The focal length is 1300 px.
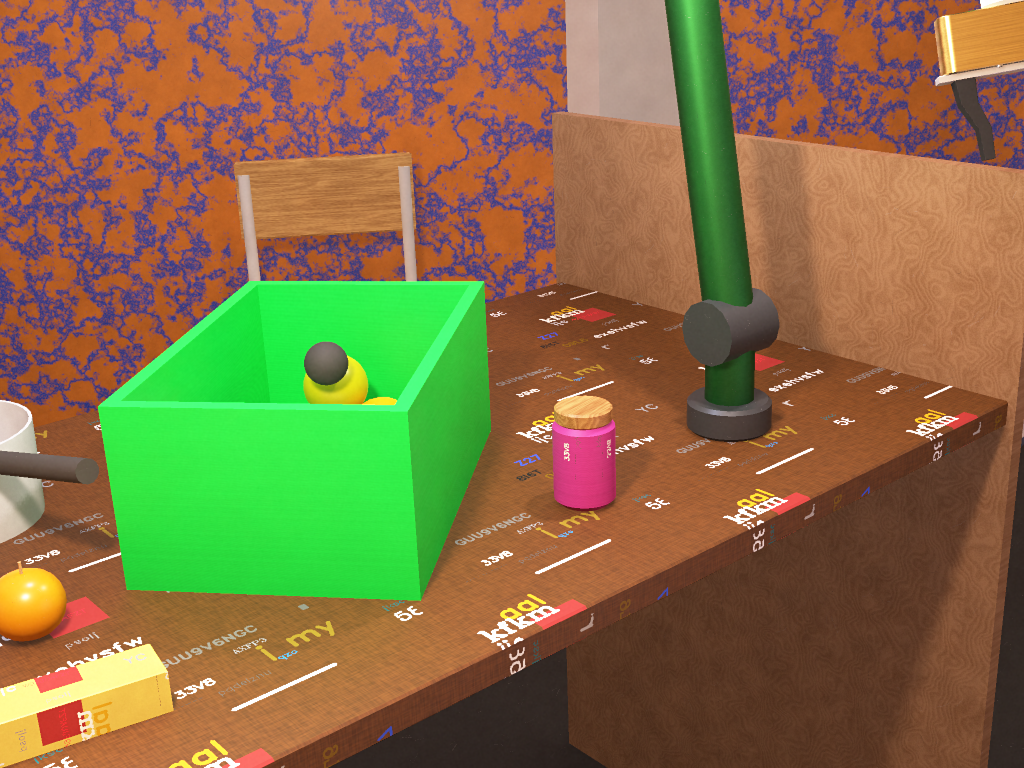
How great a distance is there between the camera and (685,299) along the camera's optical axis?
1803 millimetres

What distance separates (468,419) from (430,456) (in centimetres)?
18.4

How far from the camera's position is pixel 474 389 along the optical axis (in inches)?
52.38

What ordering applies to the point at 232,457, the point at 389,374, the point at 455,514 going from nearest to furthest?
the point at 232,457 < the point at 455,514 < the point at 389,374

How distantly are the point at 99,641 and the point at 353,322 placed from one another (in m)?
0.479

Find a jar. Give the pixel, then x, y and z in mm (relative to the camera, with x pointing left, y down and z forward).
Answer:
(584, 453), at (-67, 65, 1208)

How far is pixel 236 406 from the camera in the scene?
105.4 centimetres

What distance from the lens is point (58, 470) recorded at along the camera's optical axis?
108.9 cm

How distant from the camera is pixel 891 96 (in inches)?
136.33

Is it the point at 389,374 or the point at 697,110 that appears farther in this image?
the point at 389,374

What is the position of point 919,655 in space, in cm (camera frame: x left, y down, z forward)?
(-51.7, 34.4, 164.7)

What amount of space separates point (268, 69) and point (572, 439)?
7.688 ft

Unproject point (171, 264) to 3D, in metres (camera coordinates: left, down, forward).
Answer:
(0.899, -0.316, 3.429)

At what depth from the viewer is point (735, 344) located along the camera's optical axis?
1338mm

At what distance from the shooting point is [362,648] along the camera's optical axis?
3.344ft

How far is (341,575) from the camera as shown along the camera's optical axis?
1.089 meters

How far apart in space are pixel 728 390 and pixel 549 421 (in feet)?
0.677

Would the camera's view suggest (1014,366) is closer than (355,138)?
Yes
